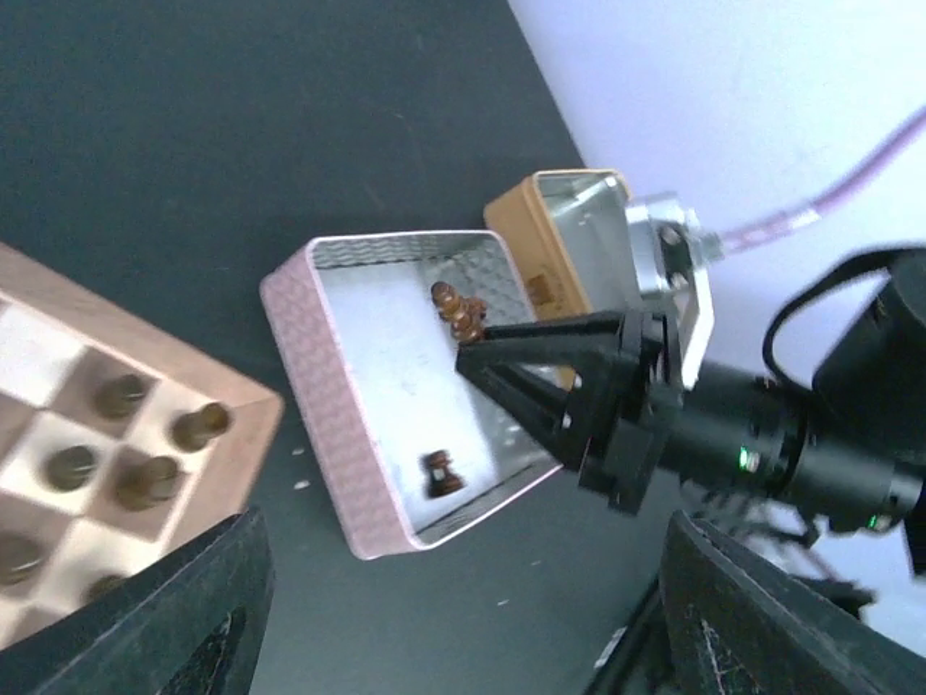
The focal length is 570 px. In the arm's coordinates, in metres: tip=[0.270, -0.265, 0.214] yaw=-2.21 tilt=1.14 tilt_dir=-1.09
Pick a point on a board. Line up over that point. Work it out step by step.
Board: at (68, 340)
Where the gripper would land: (125, 610)
Error right in the picture ≈ -0.054 m
Error up in the picture ≈ 0.092 m
Picture right, in the arm's axes = (cos(yaw), sin(yaw)) = (cos(-2.21), sin(-2.21)) = (-0.597, -0.803)
Picture up, in the arm's axes = (-sin(yaw), cos(yaw)) = (0.803, -0.597)
Move = error right × picture right + error up × picture up = -0.054 × (-0.597, -0.803) + 0.092 × (0.803, -0.597) = (0.106, -0.012) m
Target = tip + move = (0.270, -0.265) + (0.106, -0.012) = (0.376, -0.277) m
Distance to move = √(0.106² + (-0.012)²) = 0.107 m
Lined up before the move (within 0.02 m)? 0.107 ≥ 0.02, so no
